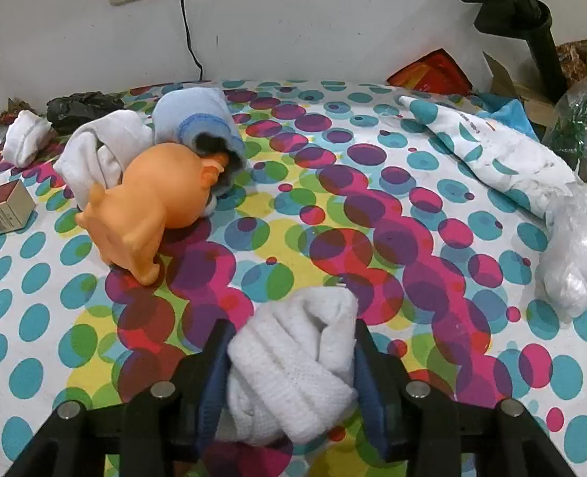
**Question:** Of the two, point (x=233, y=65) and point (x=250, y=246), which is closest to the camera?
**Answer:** point (x=250, y=246)

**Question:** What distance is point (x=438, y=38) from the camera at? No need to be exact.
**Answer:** 10 in

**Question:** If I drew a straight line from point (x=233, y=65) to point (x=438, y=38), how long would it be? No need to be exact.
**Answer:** 9 in

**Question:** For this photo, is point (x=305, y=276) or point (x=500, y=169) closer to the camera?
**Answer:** point (x=305, y=276)

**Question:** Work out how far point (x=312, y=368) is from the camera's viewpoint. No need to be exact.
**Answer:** 4 in

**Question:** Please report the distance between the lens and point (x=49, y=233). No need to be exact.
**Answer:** 7 in

